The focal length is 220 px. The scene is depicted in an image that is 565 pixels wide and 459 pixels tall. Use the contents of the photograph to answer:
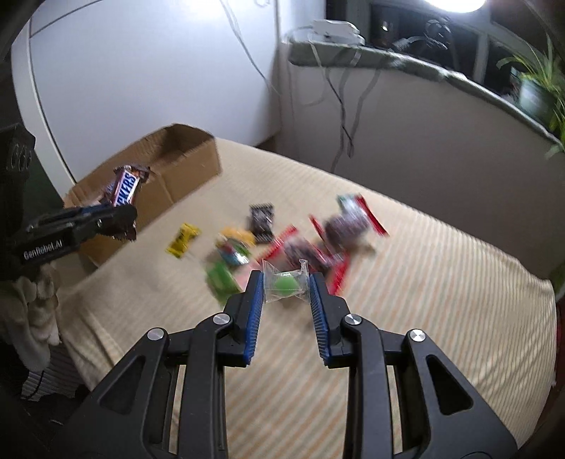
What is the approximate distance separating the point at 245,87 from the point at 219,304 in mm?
546

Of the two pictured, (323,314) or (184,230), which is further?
(184,230)

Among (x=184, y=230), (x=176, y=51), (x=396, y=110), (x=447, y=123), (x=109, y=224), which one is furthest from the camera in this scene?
(x=396, y=110)

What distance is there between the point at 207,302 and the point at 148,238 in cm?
13.3

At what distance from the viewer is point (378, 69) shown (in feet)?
1.28

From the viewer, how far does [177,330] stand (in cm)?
17.3

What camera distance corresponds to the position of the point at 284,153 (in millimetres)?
768

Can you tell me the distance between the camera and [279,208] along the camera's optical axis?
0.28 meters

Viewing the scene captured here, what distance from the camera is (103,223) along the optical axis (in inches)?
5.18

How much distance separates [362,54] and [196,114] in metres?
0.43

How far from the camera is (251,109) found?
0.57m

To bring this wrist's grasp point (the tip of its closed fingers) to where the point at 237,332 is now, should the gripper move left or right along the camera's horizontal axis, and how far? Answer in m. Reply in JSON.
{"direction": "left", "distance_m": 0.018}

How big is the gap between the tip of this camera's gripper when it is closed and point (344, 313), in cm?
5.2

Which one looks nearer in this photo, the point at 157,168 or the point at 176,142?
the point at 157,168

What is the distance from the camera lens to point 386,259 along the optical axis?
0.22 metres

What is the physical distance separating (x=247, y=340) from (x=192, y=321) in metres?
0.14

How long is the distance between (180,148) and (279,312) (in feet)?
1.24

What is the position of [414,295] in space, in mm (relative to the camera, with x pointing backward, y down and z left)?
(-188, 75, -136)

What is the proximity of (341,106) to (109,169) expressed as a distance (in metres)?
0.58

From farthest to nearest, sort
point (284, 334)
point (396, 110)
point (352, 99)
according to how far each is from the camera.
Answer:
point (352, 99)
point (396, 110)
point (284, 334)

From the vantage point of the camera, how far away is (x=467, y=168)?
1.287 feet

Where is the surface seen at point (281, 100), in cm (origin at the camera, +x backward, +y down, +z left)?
(-62.5, -39.7, 0.8)

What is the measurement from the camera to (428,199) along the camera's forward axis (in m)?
0.52

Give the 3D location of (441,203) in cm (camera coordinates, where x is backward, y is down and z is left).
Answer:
(-49.5, -5.7, -44.5)

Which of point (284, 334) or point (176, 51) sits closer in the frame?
point (284, 334)

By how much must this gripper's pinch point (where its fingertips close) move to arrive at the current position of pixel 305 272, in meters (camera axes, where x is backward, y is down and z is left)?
(-0.001, -0.006, -0.012)

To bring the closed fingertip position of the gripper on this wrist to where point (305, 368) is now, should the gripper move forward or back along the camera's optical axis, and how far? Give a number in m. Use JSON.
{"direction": "forward", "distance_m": 0.025}
